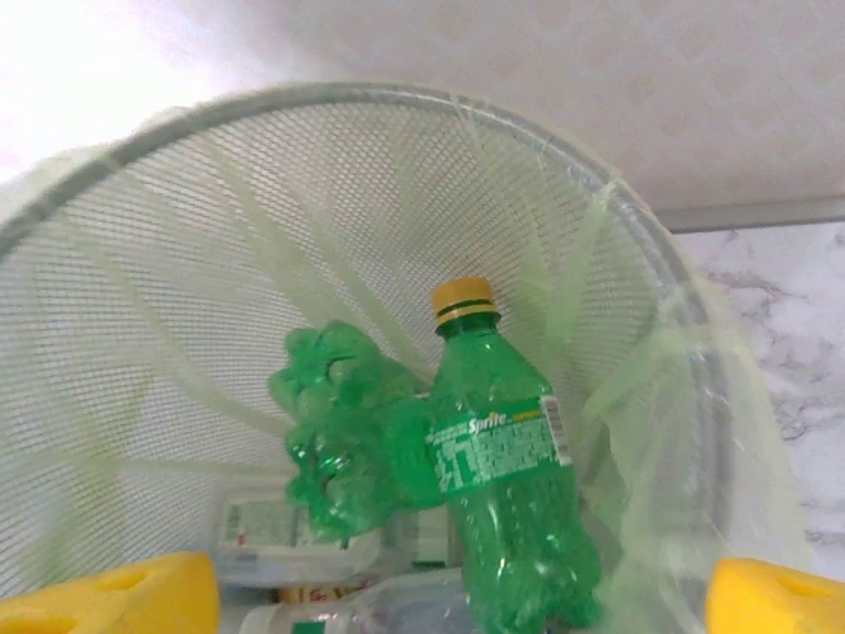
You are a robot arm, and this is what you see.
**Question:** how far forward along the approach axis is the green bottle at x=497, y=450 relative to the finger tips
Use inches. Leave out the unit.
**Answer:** 5.5

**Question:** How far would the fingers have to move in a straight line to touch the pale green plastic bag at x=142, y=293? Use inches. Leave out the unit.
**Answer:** 8.9

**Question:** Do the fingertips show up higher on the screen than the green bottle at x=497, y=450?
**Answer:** No

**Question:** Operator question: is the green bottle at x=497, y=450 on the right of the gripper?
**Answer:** Yes

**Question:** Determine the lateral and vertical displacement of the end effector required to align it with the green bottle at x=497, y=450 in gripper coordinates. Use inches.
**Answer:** right: 0.6; down: 2.6

